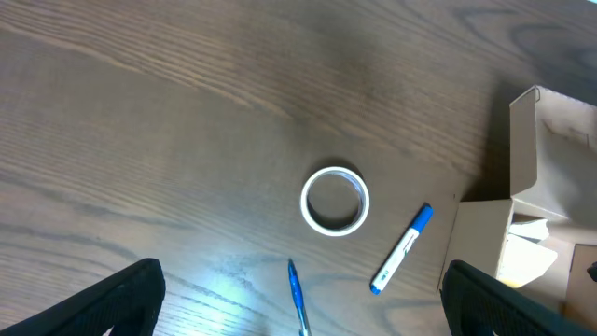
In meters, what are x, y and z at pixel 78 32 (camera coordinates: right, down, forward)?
(-0.312, -0.192, 0.421)

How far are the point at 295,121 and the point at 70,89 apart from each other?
31.1cm

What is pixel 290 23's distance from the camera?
0.451m

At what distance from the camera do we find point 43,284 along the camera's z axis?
377 millimetres

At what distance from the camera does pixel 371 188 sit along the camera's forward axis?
0.429 m

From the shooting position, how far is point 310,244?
412 mm

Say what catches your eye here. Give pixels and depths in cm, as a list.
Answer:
- blue pen (298, 299): 39.4 cm
- white tape roll (335, 200): 42.2 cm

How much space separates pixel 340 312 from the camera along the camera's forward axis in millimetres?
404

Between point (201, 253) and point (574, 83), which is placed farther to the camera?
point (574, 83)

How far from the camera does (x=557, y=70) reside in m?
0.481

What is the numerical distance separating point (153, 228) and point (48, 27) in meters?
0.318

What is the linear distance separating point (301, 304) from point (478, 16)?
515 millimetres

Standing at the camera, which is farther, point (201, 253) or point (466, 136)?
point (466, 136)

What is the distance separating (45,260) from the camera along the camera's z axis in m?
0.380

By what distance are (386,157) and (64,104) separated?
451 millimetres

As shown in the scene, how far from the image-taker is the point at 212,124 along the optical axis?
421 millimetres

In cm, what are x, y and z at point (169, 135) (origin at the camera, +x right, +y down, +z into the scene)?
(-18.0, -4.5, 41.4)
